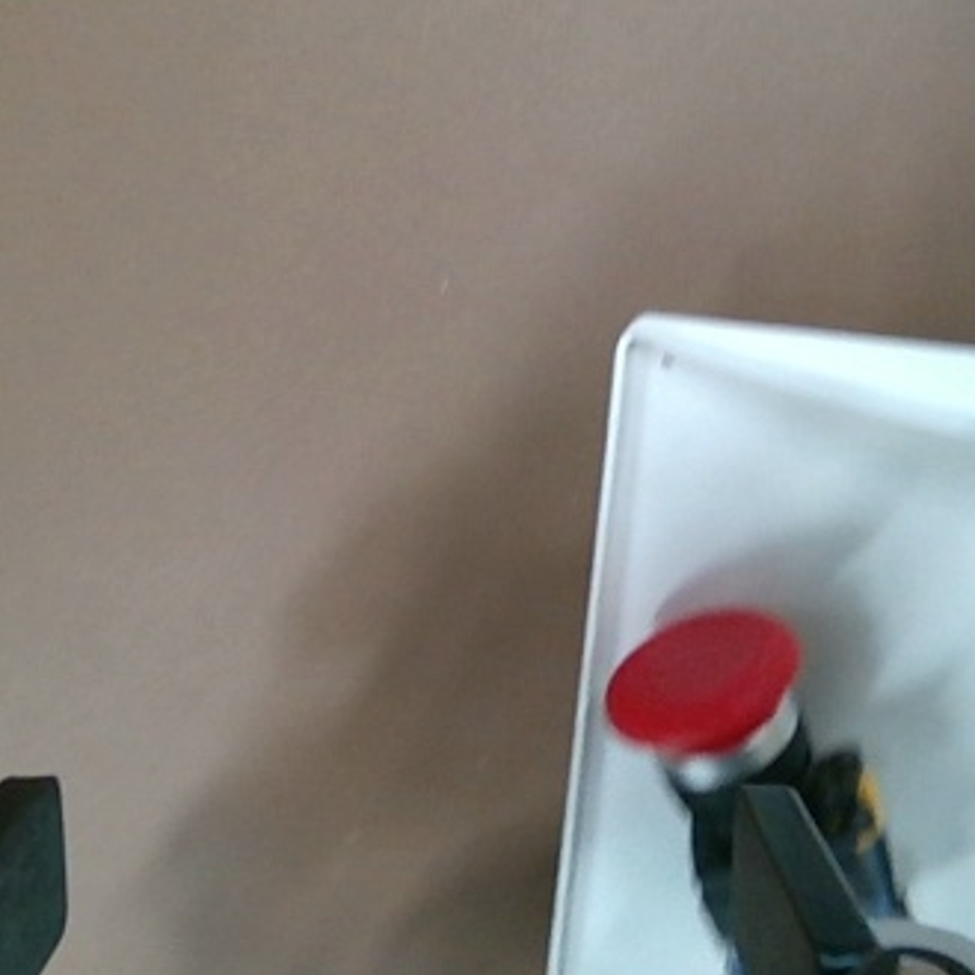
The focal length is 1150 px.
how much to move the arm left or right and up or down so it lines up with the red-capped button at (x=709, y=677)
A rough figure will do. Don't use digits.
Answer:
right: five centimetres, up: zero centimetres
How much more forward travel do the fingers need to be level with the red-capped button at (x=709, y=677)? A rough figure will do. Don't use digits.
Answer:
five centimetres
